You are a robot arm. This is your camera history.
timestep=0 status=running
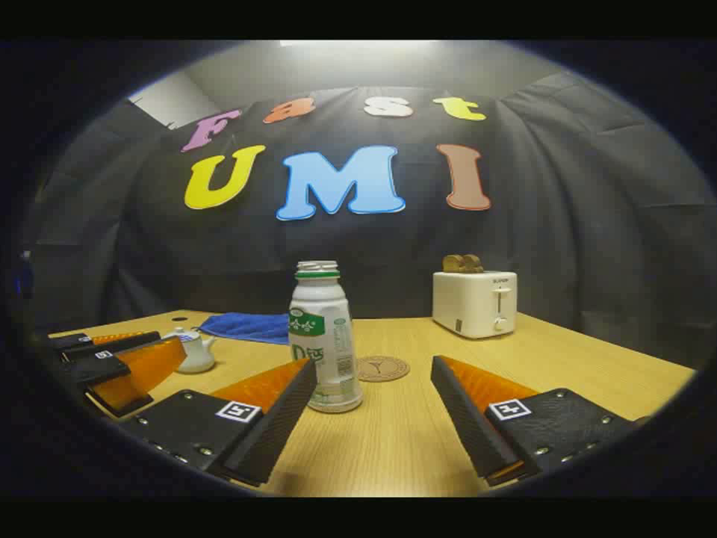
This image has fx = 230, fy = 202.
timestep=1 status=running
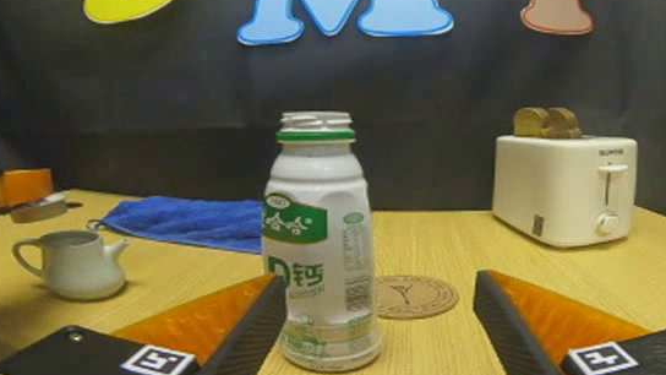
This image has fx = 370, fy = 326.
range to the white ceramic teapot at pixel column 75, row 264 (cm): 25.5
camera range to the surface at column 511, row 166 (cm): 48.2
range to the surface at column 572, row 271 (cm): 31.8
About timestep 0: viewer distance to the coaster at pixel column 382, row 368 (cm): 29.1
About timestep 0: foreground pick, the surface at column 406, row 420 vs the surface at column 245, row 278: surface at column 406, row 420
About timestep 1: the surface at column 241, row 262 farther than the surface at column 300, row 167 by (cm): 20.9
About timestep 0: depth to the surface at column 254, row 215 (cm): 58.7
